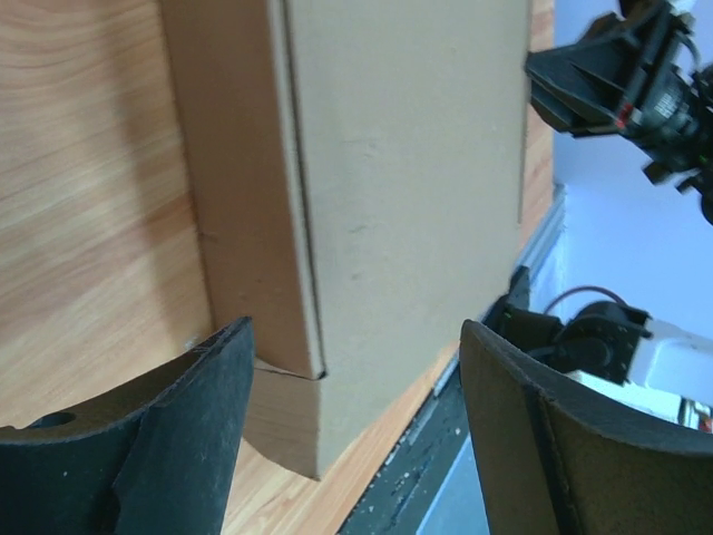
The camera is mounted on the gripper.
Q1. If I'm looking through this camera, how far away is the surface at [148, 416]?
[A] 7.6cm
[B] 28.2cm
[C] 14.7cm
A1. A

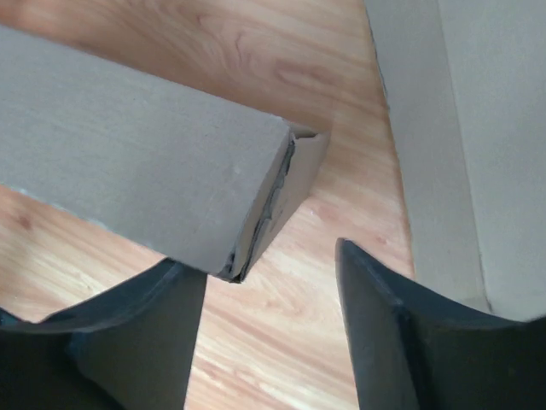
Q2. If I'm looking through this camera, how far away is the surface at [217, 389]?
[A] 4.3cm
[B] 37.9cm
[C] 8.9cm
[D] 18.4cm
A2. B

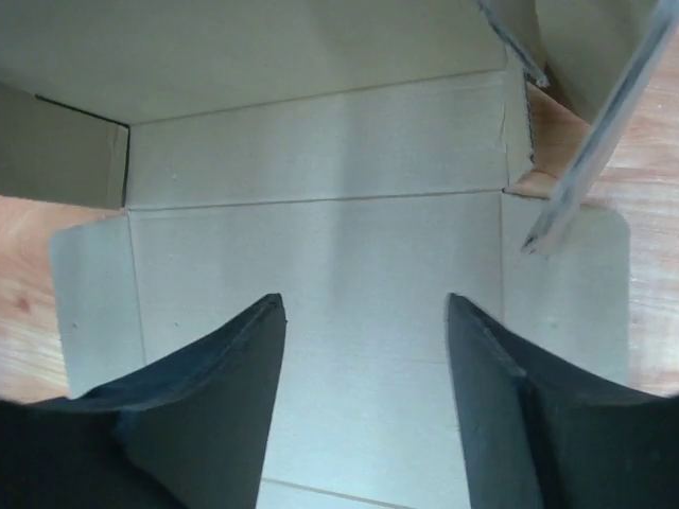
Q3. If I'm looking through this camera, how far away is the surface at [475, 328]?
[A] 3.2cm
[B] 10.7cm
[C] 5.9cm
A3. B

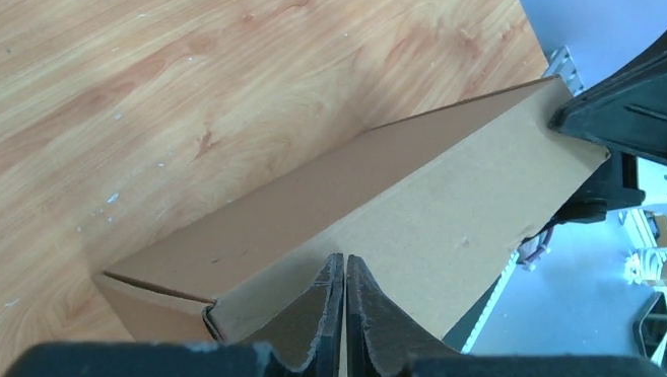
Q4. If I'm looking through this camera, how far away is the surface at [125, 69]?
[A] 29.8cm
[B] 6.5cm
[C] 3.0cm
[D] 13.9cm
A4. A

